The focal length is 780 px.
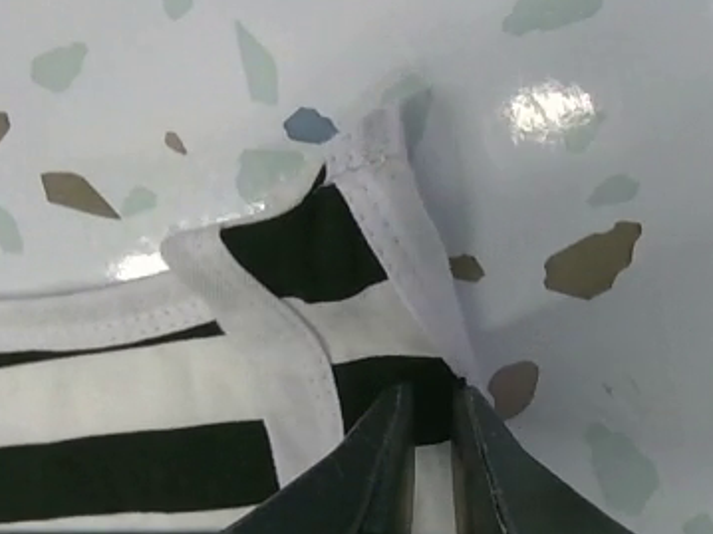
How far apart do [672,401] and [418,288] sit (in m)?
0.051

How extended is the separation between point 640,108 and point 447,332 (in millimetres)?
53

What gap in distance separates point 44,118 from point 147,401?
62mm

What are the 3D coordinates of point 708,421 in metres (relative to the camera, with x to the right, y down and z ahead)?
(0.064, 0.028, 0.135)

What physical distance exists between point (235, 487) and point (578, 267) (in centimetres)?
8.9

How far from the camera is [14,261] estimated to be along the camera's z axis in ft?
0.578

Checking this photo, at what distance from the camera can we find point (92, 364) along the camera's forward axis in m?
0.176

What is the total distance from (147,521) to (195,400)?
3.5 centimetres

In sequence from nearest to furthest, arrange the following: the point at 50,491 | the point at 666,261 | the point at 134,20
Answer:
the point at 666,261 → the point at 134,20 → the point at 50,491

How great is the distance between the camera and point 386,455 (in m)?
0.105

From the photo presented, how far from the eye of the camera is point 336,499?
0.293 ft

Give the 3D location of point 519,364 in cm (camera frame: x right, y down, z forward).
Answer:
(3.1, 1.8, 14.5)

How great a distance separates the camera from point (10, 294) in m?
0.179

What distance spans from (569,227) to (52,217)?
0.106 meters

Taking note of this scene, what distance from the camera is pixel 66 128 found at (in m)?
0.164

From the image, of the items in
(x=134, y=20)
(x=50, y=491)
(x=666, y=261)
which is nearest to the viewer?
(x=666, y=261)

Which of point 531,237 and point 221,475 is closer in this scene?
point 531,237

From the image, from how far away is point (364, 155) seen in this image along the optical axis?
0.471ft

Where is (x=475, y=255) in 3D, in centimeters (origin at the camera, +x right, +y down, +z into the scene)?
(2.2, -0.2, 14.3)

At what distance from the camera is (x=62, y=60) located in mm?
161

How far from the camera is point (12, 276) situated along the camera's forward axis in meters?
0.177

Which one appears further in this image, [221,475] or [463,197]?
[221,475]
